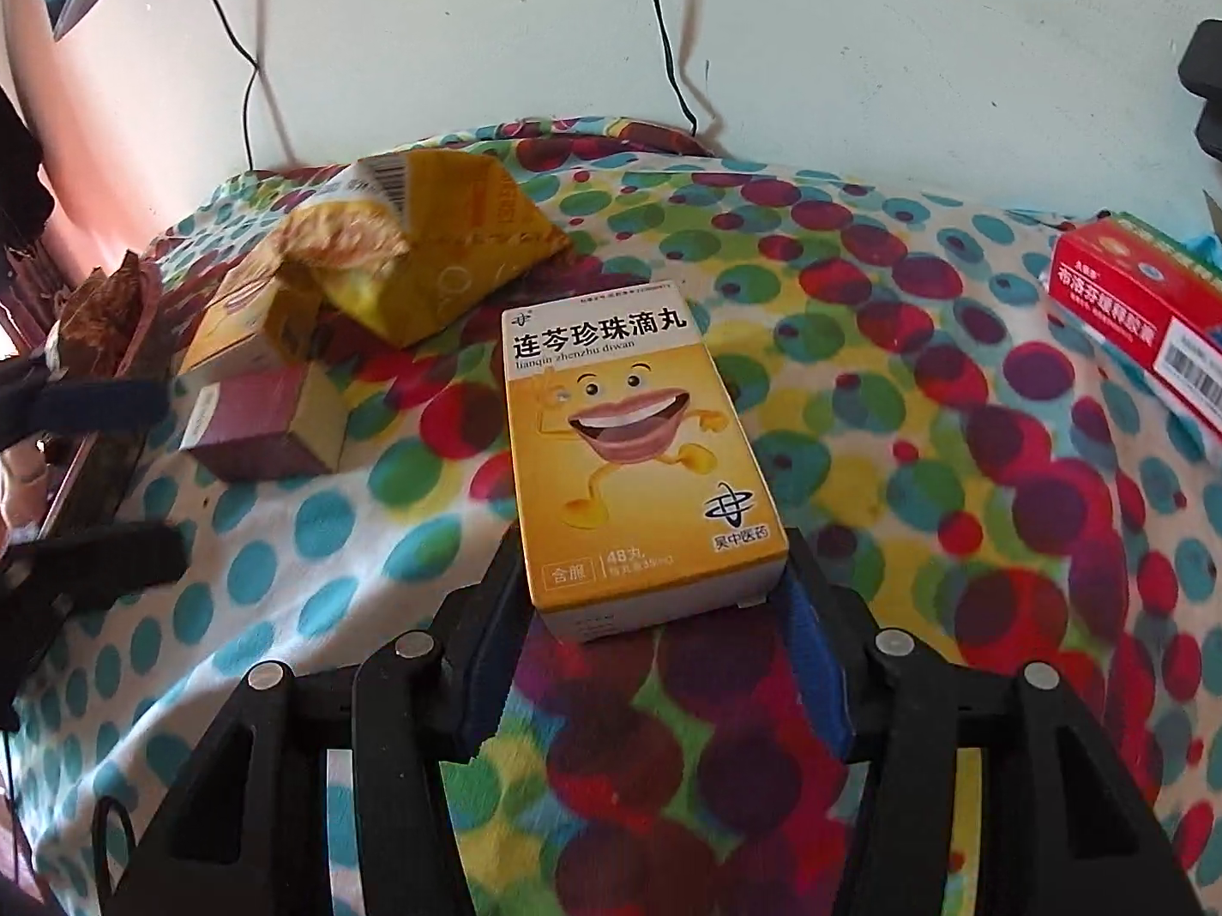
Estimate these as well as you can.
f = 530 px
1. How wide does the hand have to open to take the yellow box seen at <645, 501>? Roughly is fine.
50mm
2. how far the yellow box seen at <645, 501> from the yellow packet seen at <406, 238>
Roughly is fine.
92mm
